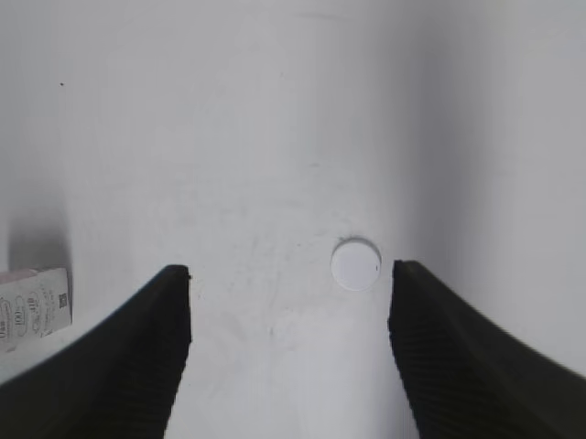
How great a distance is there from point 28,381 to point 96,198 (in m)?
0.332

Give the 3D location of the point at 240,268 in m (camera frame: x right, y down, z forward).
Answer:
(-0.045, 0.054, 0.369)

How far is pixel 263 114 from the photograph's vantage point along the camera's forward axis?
1.136 feet

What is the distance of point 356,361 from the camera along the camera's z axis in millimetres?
357

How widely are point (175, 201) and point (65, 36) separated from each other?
158 millimetres

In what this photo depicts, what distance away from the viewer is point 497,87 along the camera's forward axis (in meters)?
0.316

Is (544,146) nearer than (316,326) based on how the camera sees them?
Yes

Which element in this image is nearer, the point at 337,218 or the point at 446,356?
the point at 446,356

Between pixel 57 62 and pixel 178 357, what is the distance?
339 mm

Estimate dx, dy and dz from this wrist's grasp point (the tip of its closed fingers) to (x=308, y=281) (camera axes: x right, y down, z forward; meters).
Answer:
(0.012, 0.038, 0.239)

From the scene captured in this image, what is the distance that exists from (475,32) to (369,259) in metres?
0.178

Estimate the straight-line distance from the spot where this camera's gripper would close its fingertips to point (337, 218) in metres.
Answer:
0.235

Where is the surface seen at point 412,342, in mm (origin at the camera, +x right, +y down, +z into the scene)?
(27, 32, 103)

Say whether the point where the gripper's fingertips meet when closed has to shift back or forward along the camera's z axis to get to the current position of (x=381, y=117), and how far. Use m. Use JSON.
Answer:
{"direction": "forward", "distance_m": 0.211}

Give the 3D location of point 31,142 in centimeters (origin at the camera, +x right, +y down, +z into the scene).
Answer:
(-22.0, -5.1, 37.9)

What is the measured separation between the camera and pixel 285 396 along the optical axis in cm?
36.8

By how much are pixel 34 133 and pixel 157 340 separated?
349 mm

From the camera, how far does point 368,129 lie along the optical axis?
336 mm

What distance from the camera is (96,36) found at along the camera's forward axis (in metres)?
0.357

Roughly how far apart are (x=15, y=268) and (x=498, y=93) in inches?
16.44

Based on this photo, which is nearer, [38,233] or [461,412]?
[461,412]

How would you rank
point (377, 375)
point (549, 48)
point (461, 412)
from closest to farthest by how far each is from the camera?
point (461, 412)
point (549, 48)
point (377, 375)

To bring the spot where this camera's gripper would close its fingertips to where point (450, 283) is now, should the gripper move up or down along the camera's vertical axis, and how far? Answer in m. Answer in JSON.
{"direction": "down", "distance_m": 0.036}

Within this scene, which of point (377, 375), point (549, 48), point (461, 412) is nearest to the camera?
point (461, 412)

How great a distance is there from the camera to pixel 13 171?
385 mm

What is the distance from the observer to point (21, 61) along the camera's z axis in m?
0.370

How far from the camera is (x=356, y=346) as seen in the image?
357mm
